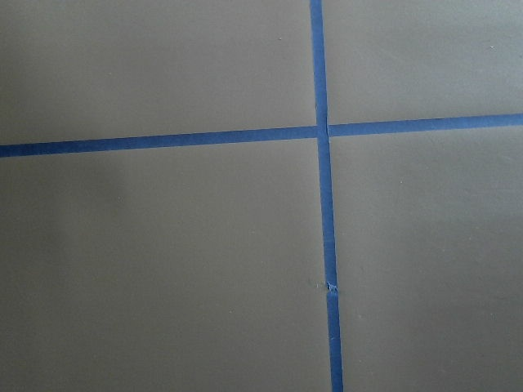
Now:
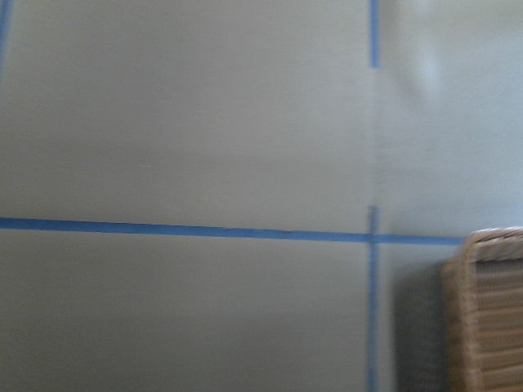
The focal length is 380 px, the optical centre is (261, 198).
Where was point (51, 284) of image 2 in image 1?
[340, 193]
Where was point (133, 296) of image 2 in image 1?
[427, 204]
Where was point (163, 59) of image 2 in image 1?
out of view
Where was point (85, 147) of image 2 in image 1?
[361, 35]
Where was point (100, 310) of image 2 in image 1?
[393, 220]
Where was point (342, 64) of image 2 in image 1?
out of view
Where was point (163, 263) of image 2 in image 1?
[456, 166]
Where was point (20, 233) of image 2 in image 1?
[302, 139]
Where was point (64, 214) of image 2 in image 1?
[347, 115]
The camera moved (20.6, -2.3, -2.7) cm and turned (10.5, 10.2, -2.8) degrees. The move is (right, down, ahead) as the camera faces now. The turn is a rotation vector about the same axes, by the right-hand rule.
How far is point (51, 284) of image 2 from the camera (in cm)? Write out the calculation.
In image 1: (340, 193)
Lens distortion: small
Without the rotation = (340, 193) rotated by (-10.5, -10.2, 2.8) degrees = (270, 265)
Disparity in x = 270 - 51 = 219 px
Pixels from centre = 270 - 261 = 9 px
Depth = (focal length × move right - pixels from centre × move ahead) / disparity = (380 × 20.6 - 9 × (-2.7)) / 219 = (7828 - (-24.3)) / 219 = 7852.3 / 219 = 35.9 cm
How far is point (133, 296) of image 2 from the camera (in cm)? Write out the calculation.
In image 1: (427, 204)
Lens distortion: small
Without the rotation = (427, 204) rotated by (-10.5, -10.2, 2.8) degrees = (352, 279)
Disparity in x = 352 - 133 = 219 px
Pixels from centre = 352 - 261 = 91 px
Depth = (focal length × move right - pixels from centre × move ahead) / disparity = (380 × 20.6 - 91 × (-2.7)) / 219 = (7828 - (-245.7)) / 219 = 8073.7 / 219 = 36.9 cm
